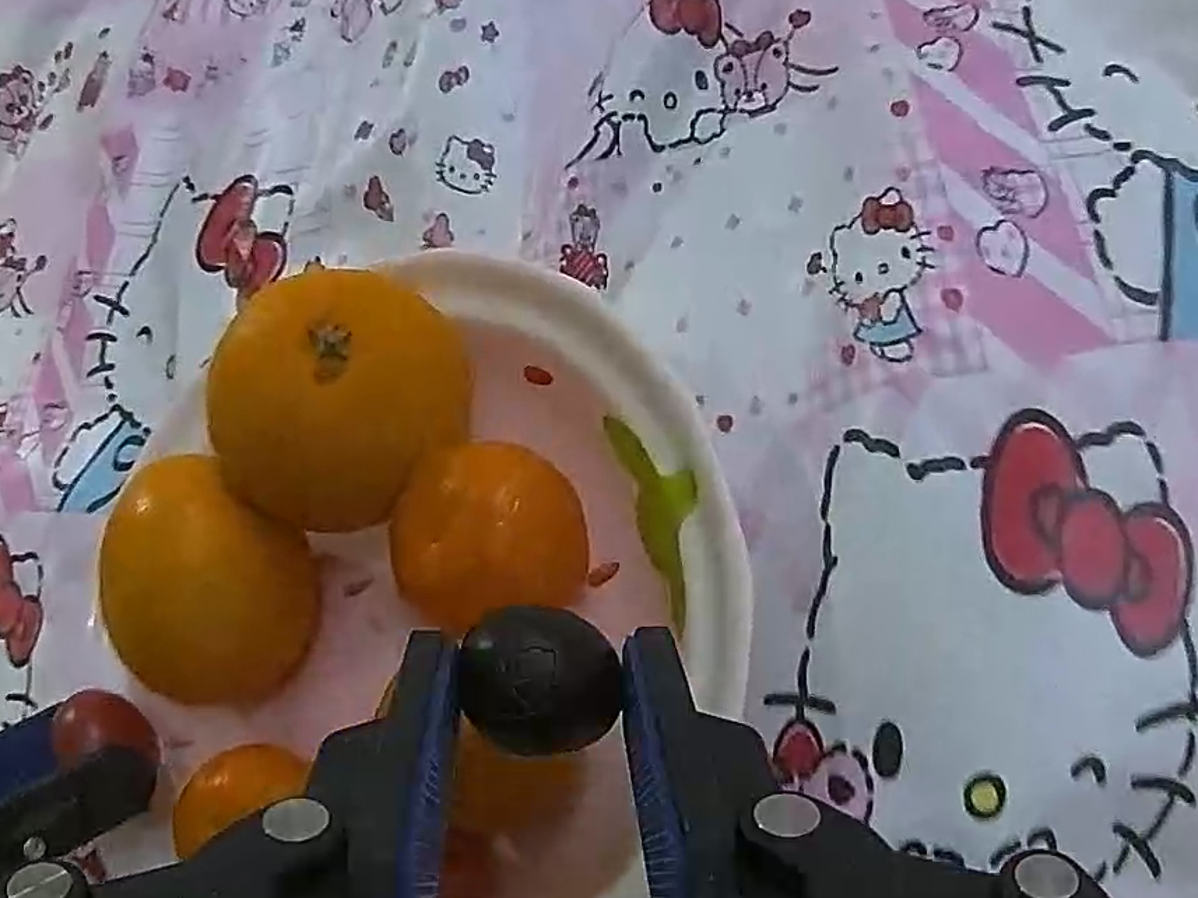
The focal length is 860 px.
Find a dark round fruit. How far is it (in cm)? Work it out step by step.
Pixel: (540, 672)
Edge pixels: (539, 607), (539, 756)
Apparent size = 756 - 607 = 149 px
Actual size ~ 2.1 cm
Distance from the camera = focal length * actual size / apparent size = 860 * 2.1 / 149 = 12.1 cm
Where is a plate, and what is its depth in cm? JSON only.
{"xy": [562, 375], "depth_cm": 19.2}
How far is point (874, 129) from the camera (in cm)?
17.7
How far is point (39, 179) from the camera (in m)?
0.339
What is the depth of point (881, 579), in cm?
14.3
